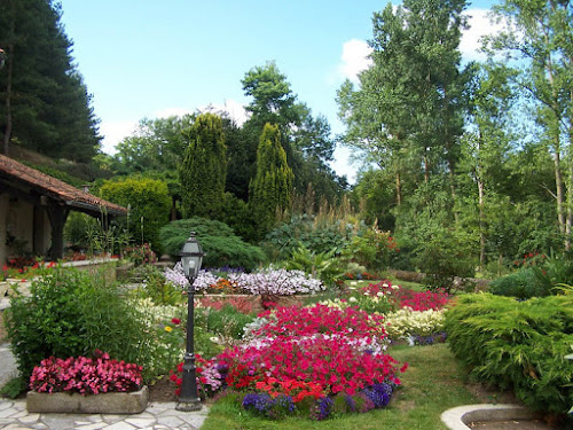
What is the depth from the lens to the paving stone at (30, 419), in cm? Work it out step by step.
Opposite edges: (18, 419), (39, 417)
Real size across the line of sight ~ 18.7 cm
Apparent size = sqrt((39 - 18)**2 + (419 - 417)**2) = 21 px
Focal length ~ 510 px
Depth = focal length * real size / apparent size = 510 * 18.7 / 21 = 454.1 cm
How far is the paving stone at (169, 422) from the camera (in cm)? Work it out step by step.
Opposite edges: (158, 423), (182, 423)
Real size across the line of sight ~ 21.0 cm
Apparent size = 182 - 158 = 24 px
Depth = focal length * real size / apparent size = 510 * 21.0 / 24 = 446.2 cm
